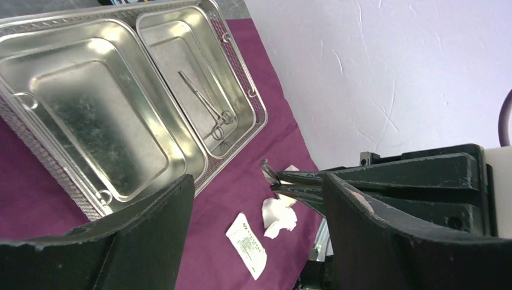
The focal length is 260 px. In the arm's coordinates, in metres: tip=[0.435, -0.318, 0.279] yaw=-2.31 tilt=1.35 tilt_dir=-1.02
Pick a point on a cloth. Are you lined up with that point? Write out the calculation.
Cloth: pixel (40, 212)
Going straight down, the gripper lands at: (88, 209)
Offset right in the image ≈ -0.043 m
Offset up in the image ≈ -0.007 m
Image right, in the arm's axes = (cos(yaw), sin(yaw)) = (cos(-2.31), sin(-2.31)) = (-0.674, -0.739)
Image up, in the arm's axes = (-sin(yaw), cos(yaw)) = (0.739, -0.674)
Move = offset right · image right + offset up · image up = -0.043 · (-0.674, -0.739) + (-0.007) · (0.739, -0.674) = (0.024, 0.036) m
Target = tip + move = (0.435, -0.318) + (0.024, 0.036) = (0.459, -0.282) m
Distance to move = √(0.024² + 0.036²) = 0.043 m
Lined up (within 0.02 m)? 0.043 ≥ 0.02, so no
